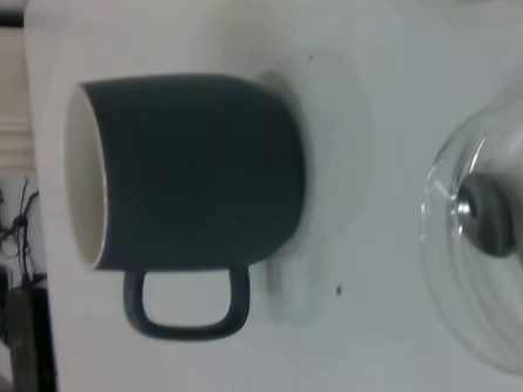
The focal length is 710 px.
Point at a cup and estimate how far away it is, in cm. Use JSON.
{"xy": [185, 165], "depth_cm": 28.5}
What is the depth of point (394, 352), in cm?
27.7
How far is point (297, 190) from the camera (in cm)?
31.6
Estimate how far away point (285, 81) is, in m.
0.329
